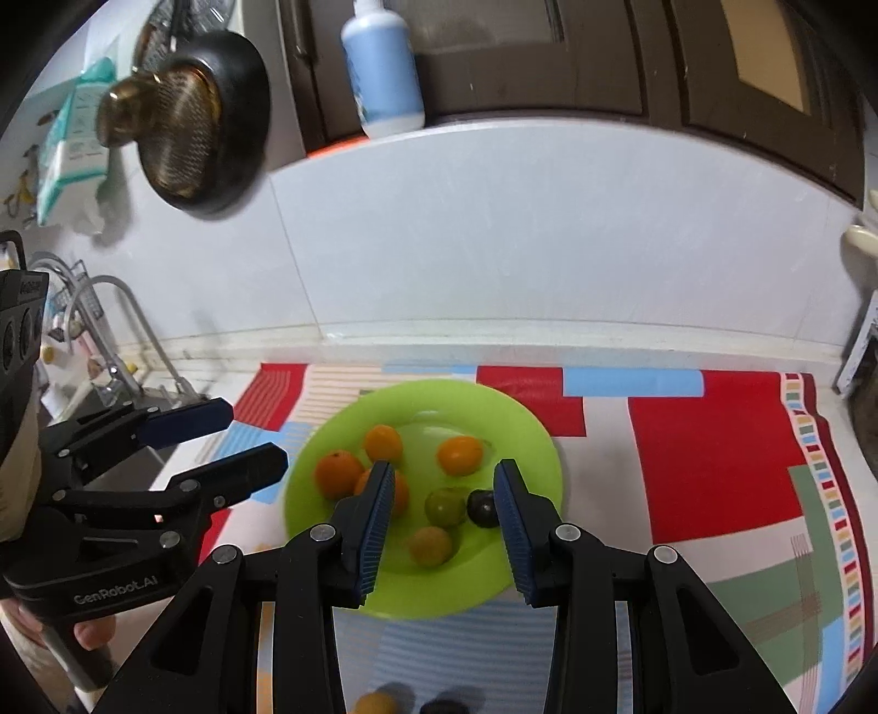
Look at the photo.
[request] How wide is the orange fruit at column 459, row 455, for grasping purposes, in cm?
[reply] 3.5 cm
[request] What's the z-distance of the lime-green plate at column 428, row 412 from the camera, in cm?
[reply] 30.9 cm
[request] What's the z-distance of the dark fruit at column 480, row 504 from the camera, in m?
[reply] 0.213 m
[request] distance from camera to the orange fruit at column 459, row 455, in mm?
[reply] 249 mm
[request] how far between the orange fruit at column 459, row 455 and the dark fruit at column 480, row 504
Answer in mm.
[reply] 46 mm
